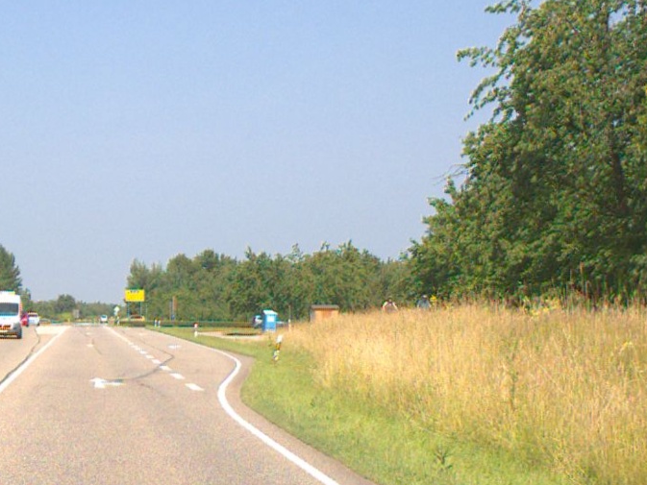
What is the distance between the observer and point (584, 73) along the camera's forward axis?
42964mm

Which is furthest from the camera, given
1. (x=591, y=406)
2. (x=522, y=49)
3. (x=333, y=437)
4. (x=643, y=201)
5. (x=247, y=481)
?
(x=522, y=49)

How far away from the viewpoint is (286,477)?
14967 millimetres

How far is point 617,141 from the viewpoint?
41333 millimetres

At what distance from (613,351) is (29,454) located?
25.0ft

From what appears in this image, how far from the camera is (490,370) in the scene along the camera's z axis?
927 inches

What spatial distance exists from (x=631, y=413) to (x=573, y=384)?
6.34 feet

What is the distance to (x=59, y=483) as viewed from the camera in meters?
13.9

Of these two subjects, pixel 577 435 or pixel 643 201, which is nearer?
pixel 577 435

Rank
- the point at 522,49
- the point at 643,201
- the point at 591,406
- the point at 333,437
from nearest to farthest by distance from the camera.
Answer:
1. the point at 591,406
2. the point at 333,437
3. the point at 643,201
4. the point at 522,49

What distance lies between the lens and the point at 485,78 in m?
48.5

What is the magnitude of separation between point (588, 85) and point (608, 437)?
1405 inches

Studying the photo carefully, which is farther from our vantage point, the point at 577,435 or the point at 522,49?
the point at 522,49

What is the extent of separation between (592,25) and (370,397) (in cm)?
2212

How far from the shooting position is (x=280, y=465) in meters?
16.2

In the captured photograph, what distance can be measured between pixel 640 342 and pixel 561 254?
39188mm

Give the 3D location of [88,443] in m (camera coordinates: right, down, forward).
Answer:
(-2.75, 2.25, 18.06)

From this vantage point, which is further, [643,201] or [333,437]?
[643,201]

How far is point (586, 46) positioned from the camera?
144 ft

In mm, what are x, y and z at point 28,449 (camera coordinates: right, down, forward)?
(-3302, 2216, 17110)

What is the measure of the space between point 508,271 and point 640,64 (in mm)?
20514

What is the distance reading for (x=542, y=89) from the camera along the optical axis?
4219cm

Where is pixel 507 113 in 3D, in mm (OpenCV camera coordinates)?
(5216, -3515, 46107)
